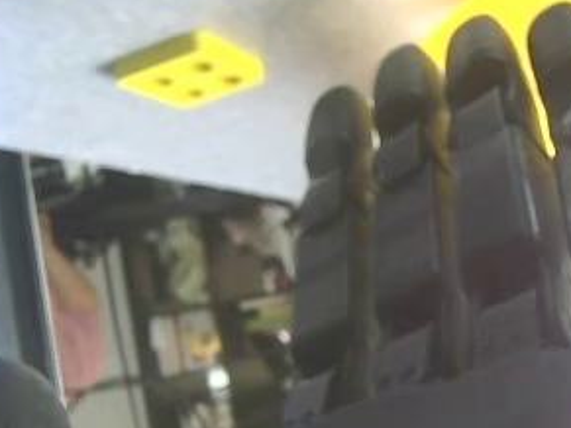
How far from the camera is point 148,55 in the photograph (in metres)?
0.249

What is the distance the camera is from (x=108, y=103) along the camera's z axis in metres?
0.290

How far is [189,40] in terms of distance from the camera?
0.241 m

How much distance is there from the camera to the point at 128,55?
0.832 ft

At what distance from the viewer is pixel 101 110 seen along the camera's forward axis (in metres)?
0.299

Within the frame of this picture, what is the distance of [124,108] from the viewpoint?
298 mm

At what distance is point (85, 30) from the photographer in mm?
234
